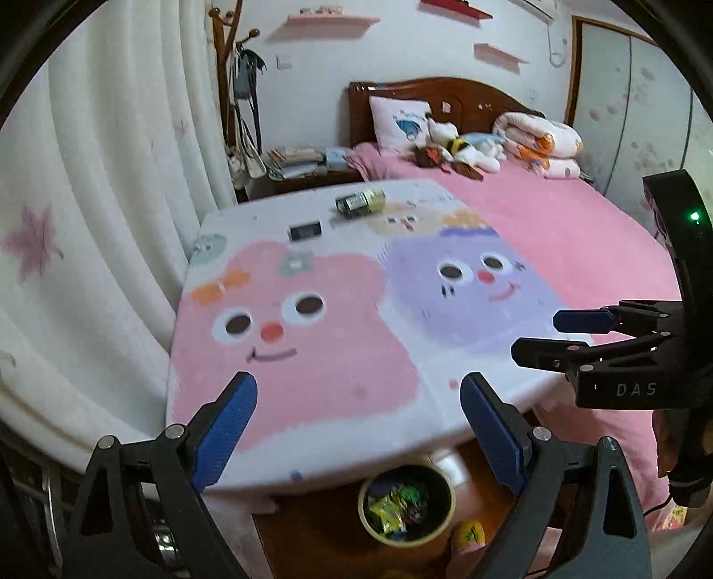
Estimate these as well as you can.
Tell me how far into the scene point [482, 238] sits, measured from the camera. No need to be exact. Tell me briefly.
527 mm, roughly.
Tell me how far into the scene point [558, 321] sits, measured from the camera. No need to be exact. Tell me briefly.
180 mm, roughly.
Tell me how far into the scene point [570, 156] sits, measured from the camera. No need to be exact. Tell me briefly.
1309 mm, roughly.
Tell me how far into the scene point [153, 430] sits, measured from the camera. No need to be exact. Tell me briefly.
251 mm, roughly.
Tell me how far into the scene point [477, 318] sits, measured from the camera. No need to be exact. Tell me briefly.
378 mm, roughly.
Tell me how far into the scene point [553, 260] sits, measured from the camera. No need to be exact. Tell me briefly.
701 mm, roughly.
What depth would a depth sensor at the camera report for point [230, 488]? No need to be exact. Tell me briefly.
Looks like 225 mm.
